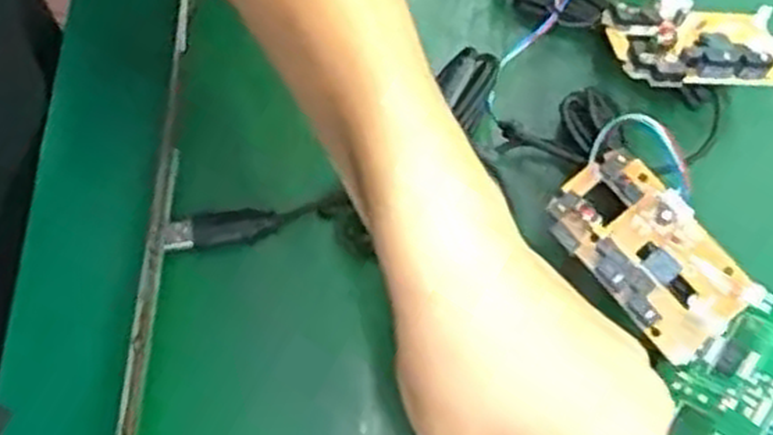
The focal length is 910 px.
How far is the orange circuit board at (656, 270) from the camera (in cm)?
35.1
